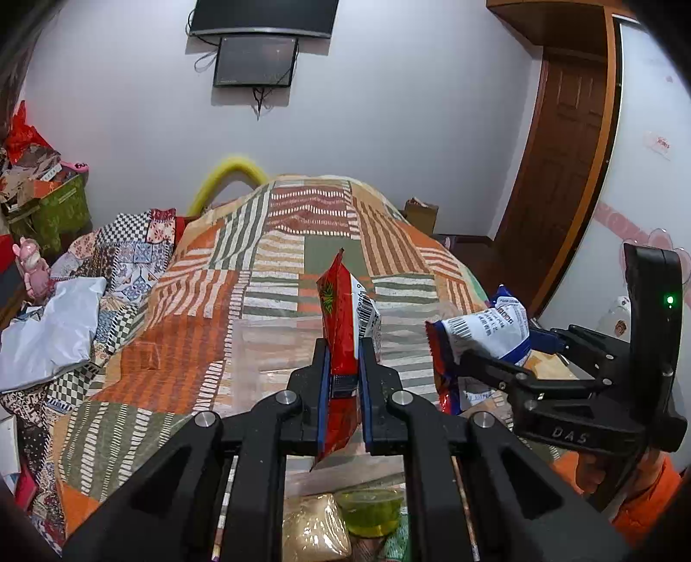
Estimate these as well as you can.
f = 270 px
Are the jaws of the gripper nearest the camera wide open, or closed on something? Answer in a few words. Closed on something
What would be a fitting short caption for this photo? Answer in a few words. Robot grippers sorting packets in a bedroom
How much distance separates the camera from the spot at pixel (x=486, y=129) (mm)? 1568 millimeters
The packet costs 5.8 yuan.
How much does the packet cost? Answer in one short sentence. The packet costs 5.8 yuan.
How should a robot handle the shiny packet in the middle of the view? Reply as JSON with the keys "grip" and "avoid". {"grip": "light, steady pinch", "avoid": "squeezing hard enough to crush the contents or burst the packet"}
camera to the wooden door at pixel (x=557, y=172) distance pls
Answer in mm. 1412 millimeters
